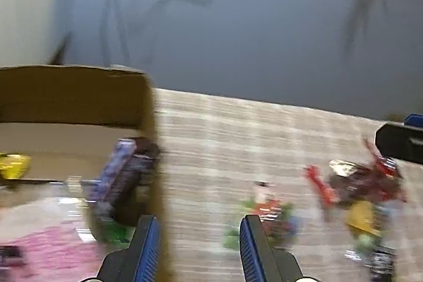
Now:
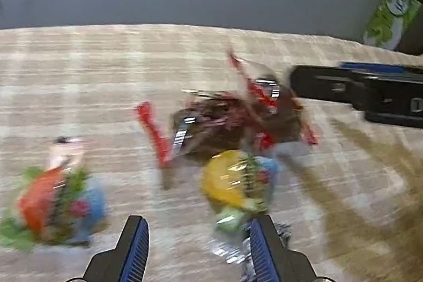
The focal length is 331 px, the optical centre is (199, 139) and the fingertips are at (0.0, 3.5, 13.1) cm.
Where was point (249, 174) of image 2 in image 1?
[375, 215]
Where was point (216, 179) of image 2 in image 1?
[357, 217]
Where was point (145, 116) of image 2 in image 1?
[311, 174]
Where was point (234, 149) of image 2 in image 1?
[365, 200]
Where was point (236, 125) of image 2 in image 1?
[369, 186]
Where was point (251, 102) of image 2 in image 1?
[378, 172]
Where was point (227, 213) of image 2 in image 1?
[363, 237]
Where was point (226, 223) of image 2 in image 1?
[363, 243]
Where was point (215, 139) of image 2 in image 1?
[356, 193]
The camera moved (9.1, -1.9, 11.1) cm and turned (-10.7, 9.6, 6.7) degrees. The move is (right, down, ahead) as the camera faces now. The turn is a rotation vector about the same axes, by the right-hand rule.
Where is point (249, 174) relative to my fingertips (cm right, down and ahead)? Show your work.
In image 1: (375, 215)
Lens distortion: too large to triangulate
Depth by eye: about 18.9 cm
Right of the camera = (x - centre x) * depth / focal length = (249 - 199) * 18.9 / 331 = 2.9 cm
Down from the camera = (y - centre y) * depth / focal length = (174 - 139) * 18.9 / 331 = 2.0 cm
Offset = (right, down, depth) - fingertips = (2.9, 2.0, 18.9) - (0.0, 3.5, 13.1) = (2.9, -1.5, 5.8) cm
Between the fingers? no
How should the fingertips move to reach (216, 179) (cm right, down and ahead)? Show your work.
In image 1: (357, 217)
Lens distortion: too large to triangulate
Depth by eye: about 18.5 cm
Right of the camera = (x - centre x) * depth / focal length = (216 - 199) * 18.5 / 331 = 1.0 cm
Down from the camera = (y - centre y) * depth / focal length = (179 - 139) * 18.5 / 331 = 2.2 cm
Offset = (right, down, depth) - fingertips = (1.0, 2.2, 18.5) - (0.0, 3.5, 13.1) = (1.0, -1.3, 5.4) cm
Between the fingers? no
